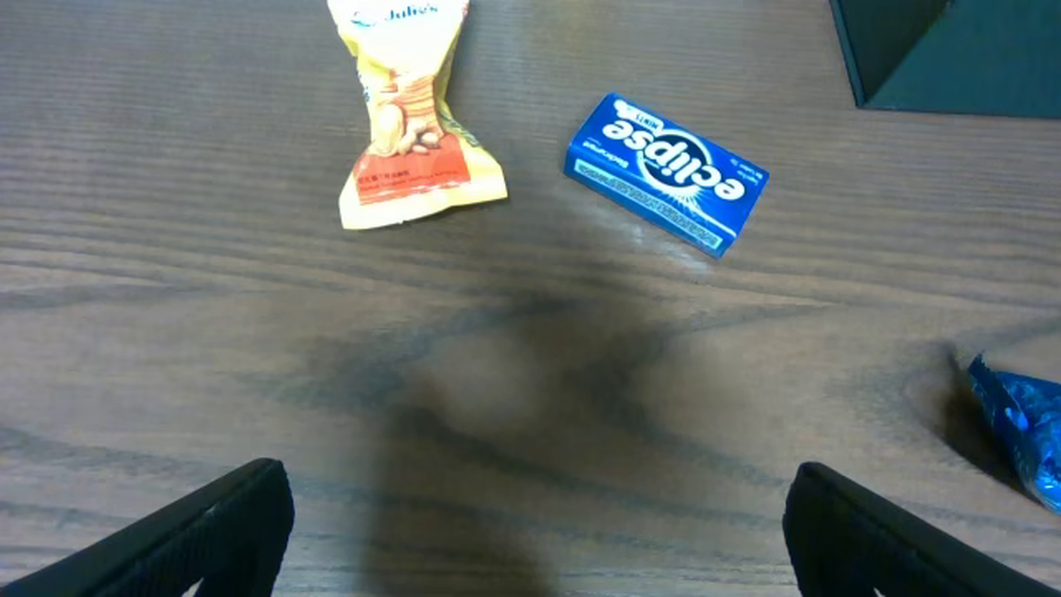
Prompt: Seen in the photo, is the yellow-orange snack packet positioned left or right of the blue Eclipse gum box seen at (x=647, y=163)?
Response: left

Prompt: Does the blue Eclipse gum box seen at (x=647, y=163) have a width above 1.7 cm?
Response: yes

